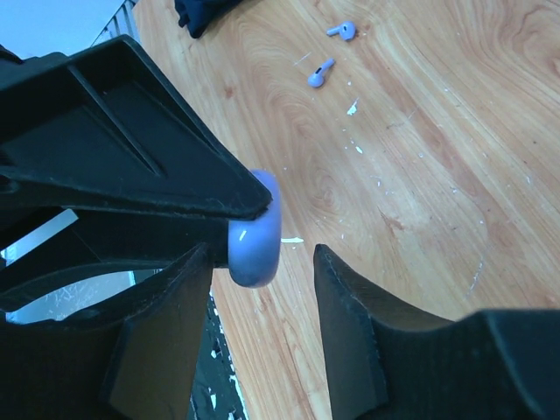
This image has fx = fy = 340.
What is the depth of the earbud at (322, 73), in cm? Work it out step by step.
Real size ≈ 3.4 cm
Opposite edges: (310, 85), (335, 62)
Size in pixels = √((335 - 310)² + (85 - 62)²) = 34 px
Depth = focal length · real size / size in pixels = 340 · 3.4 / 34 = 34.0 cm
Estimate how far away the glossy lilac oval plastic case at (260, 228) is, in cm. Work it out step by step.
Real size ≈ 1.9 cm
Opposite edges: (228, 228), (281, 228)
Size in pixels = 281 - 228 = 53 px
Depth = focal length · real size / size in pixels = 340 · 1.9 / 53 = 12.2 cm
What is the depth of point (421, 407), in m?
0.050
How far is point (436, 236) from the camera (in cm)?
25.6
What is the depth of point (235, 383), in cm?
33.1
